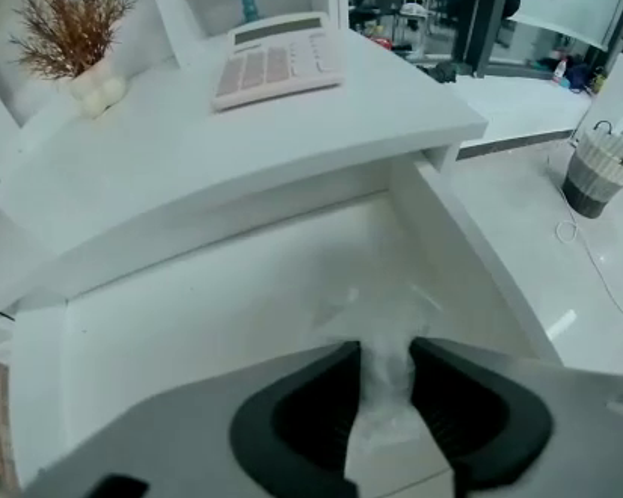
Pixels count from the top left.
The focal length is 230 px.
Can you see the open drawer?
yes
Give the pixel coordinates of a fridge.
fridge not visible
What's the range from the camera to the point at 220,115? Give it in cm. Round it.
18
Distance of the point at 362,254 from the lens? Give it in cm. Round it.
23
